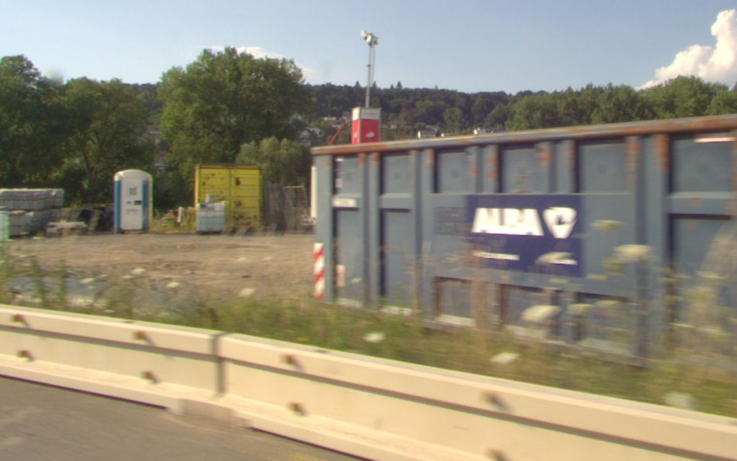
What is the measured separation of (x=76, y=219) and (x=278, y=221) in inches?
289

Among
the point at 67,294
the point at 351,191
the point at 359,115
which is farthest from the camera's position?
the point at 359,115

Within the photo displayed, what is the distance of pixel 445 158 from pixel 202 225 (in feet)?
68.2

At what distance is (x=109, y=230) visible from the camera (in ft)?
94.5

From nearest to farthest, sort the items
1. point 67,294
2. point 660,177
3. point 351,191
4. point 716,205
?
point 716,205 → point 660,177 → point 67,294 → point 351,191

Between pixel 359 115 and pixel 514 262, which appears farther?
pixel 359 115

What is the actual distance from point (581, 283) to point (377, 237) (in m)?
3.00

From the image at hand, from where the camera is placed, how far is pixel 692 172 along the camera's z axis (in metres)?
5.41

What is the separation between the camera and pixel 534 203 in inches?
262

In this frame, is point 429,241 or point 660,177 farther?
point 429,241

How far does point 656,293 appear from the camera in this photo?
5.69 meters

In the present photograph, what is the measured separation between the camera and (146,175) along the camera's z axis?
27733 mm

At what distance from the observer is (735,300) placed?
5192 millimetres

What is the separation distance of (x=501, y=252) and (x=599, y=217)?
1237 millimetres

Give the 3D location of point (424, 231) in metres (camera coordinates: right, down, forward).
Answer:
(0.65, 0.01, 7.91)

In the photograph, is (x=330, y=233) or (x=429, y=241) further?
(x=330, y=233)

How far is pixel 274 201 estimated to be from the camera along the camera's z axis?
1140 inches

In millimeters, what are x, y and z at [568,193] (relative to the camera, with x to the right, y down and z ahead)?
(1901, -335, 6345)

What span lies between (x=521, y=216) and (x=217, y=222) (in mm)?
21723

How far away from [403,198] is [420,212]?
370 millimetres

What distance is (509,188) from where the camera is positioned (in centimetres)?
696

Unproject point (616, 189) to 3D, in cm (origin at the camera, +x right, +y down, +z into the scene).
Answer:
(225, -34, 601)

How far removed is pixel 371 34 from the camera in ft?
99.8
